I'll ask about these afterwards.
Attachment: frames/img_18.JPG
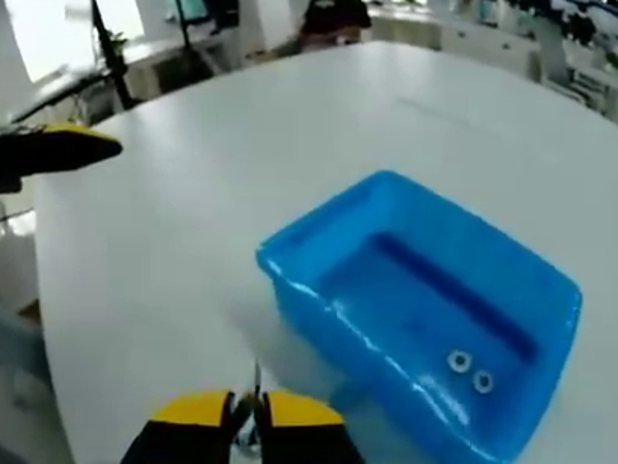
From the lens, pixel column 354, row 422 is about fifteen centimetres away.
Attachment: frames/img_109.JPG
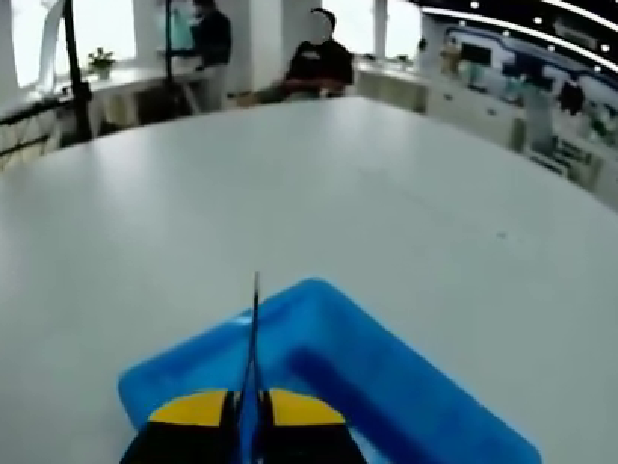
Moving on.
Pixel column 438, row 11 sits five hundred centimetres from the camera.
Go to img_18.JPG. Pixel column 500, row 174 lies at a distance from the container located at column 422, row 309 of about twenty-three centimetres.
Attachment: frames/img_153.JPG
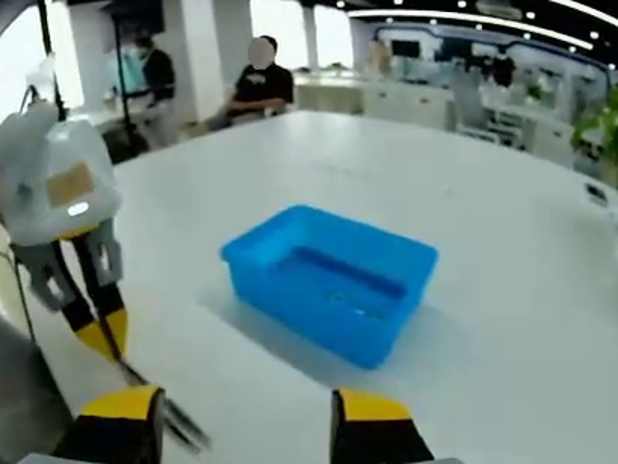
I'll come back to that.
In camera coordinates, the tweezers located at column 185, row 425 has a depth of eighteen centimetres.
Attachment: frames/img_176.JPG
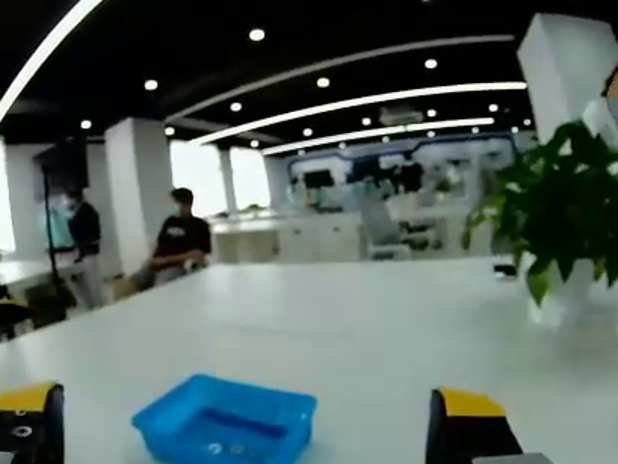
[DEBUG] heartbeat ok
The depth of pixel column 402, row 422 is thirty-one centimetres.
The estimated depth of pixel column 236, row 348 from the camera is fifty-five centimetres.
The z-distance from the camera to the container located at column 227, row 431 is thirty-one centimetres.
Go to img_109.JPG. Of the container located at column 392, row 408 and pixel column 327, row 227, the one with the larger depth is pixel column 327, row 227.
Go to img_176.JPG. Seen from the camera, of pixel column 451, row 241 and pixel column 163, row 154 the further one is pixel column 163, row 154.
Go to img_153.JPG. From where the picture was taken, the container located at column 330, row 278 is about thirty-three centimetres away.
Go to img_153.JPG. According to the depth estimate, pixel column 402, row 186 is fifty-five centimetres from the camera.
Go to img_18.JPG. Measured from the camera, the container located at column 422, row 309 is twenty centimetres away.
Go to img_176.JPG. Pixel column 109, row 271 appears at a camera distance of three hundred ninety-nine centimetres.
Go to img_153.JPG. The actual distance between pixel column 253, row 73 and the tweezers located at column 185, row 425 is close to two hundred forty-six centimetres.
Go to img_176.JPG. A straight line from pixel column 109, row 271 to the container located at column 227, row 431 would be four hundred sixty-four centimetres long.
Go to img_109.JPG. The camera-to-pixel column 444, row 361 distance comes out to twenty centimetres.
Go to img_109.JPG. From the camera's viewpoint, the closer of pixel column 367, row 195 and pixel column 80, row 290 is pixel column 80, row 290.
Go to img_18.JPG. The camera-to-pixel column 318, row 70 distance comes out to sixty-eight centimetres.
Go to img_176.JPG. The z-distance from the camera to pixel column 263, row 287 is ninety-five centimetres.
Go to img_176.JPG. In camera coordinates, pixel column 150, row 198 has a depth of three hundred seventy-seven centimetres.
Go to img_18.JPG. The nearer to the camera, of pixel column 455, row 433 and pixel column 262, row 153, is pixel column 455, row 433.
